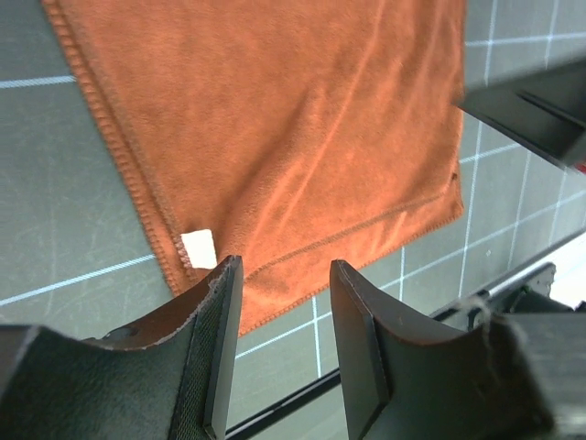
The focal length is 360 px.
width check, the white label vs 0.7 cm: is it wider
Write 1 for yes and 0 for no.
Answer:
1
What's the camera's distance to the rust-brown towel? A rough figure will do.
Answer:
From the lens, the rust-brown towel is about 25 cm away.
